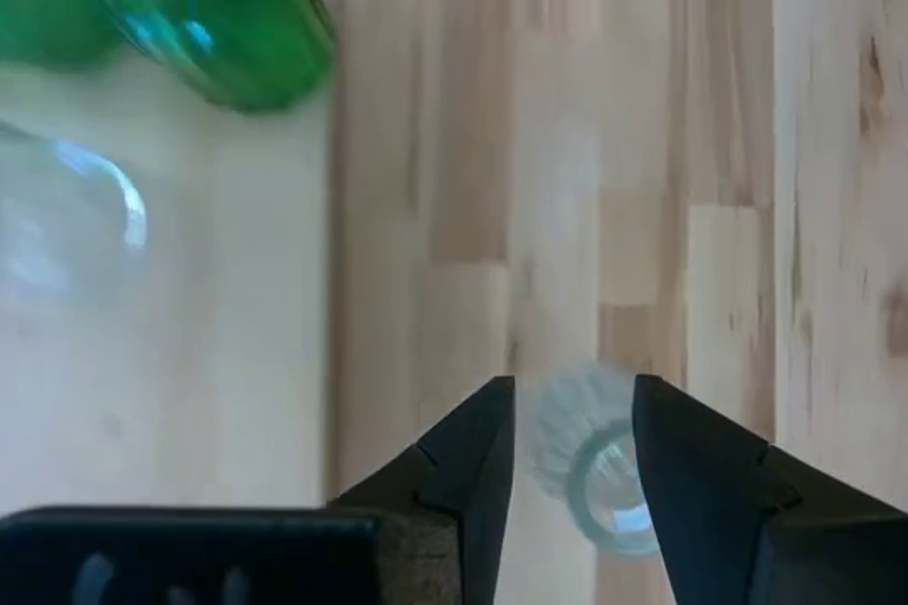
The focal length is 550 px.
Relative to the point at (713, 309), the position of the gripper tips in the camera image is lower.
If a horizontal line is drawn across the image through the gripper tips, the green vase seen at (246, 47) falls above it.
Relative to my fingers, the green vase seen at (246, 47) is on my left.
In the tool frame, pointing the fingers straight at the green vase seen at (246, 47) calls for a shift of 10.7 centimetres to the left and 7.6 centimetres up.
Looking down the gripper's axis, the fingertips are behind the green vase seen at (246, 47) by 10.5 centimetres.
